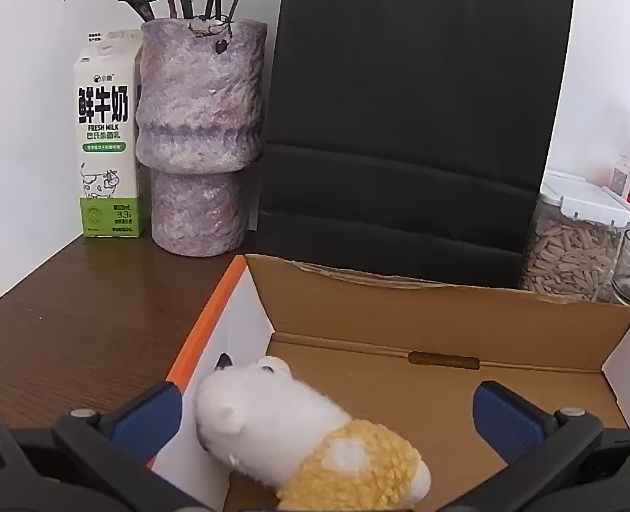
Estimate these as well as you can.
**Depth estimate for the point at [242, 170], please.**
Roughly 47 cm from the viewpoint.

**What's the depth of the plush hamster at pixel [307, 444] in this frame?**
Somewhere near 20 cm.

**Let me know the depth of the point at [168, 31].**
Around 36 cm.

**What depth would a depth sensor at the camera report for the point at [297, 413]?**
Somewhere near 21 cm.

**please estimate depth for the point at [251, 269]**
Roughly 33 cm.

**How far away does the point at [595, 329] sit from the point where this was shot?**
Around 32 cm.

